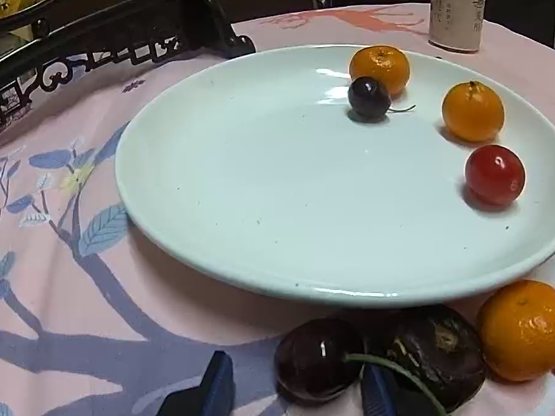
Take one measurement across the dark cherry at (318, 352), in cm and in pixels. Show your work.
True span ~ 2.8 cm
Edge pixels: (314, 320), (326, 402)
Span in pixels = sqrt((326 - 314)**2 + (402 - 320)**2) = 83 px
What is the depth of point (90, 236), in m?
0.181
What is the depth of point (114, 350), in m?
0.141
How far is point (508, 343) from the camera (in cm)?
11.2
